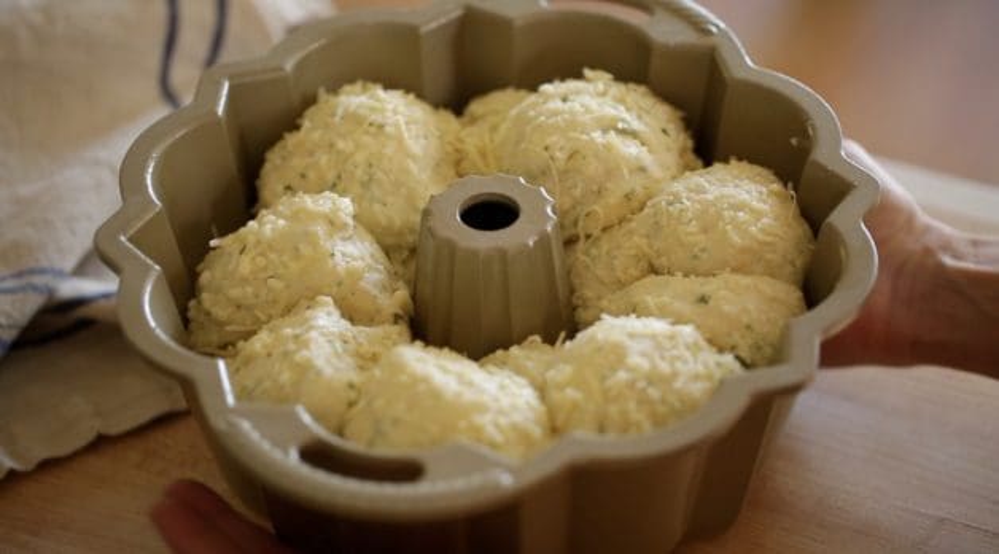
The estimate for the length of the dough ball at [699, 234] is 80 millimetres.
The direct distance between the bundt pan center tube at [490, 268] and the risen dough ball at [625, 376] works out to 65 millimetres.
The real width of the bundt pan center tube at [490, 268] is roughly 50 millimetres.
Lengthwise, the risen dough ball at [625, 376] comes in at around 71 millimetres.
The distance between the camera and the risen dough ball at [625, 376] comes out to 488 millimetres.
